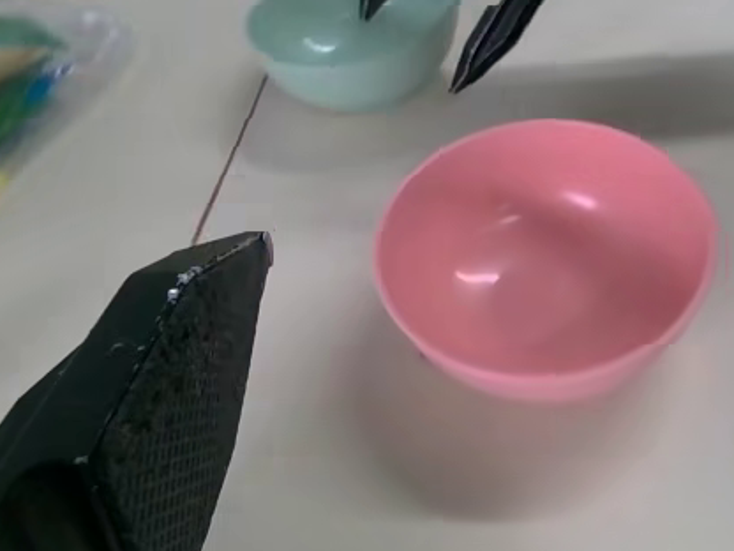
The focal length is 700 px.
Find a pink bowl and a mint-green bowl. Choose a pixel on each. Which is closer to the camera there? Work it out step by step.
Pink bowl: at (546, 251), depth ~ 30.6 cm
Mint-green bowl: at (320, 27), depth ~ 42.6 cm
Comparison: 30.6 < 42.6
Answer: pink bowl
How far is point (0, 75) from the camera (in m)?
0.415
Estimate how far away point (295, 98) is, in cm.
42.1
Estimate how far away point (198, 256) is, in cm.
8.3
